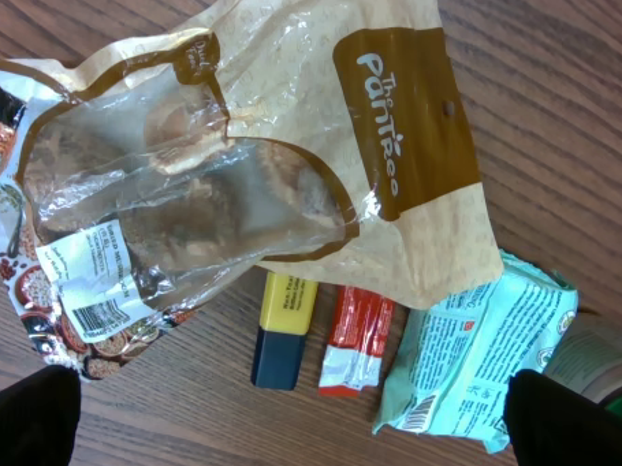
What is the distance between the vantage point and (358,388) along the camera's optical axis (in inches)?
9.45

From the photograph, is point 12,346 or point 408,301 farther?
point 12,346

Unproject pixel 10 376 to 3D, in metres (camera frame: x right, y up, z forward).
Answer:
(-0.162, -0.077, 0.232)

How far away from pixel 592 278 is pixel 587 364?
2.14 inches

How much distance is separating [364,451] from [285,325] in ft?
0.356

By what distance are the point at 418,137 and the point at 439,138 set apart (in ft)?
0.040

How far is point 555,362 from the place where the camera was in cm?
21.9

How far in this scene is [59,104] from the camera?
15.8 centimetres

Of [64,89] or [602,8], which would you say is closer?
[64,89]

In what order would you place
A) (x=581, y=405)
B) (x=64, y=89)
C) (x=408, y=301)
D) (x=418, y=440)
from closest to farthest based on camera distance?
1. (x=581, y=405)
2. (x=64, y=89)
3. (x=408, y=301)
4. (x=418, y=440)

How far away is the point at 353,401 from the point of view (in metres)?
0.255

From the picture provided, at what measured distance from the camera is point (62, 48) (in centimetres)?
18.4

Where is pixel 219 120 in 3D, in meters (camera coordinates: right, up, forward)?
(-0.035, 0.042, 0.166)

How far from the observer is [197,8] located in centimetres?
18.3

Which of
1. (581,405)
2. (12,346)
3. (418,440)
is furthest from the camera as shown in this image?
(418,440)

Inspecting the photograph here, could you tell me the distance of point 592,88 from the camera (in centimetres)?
20.8

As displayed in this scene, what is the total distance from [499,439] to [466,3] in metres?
0.224

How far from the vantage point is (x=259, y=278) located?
225 millimetres

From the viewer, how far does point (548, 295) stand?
0.203 meters

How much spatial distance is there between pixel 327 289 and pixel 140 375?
11.3 cm

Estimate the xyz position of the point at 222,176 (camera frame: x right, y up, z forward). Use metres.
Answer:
(-0.034, 0.021, 0.167)

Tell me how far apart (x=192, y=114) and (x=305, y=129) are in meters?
0.043

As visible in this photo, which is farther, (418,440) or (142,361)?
(418,440)
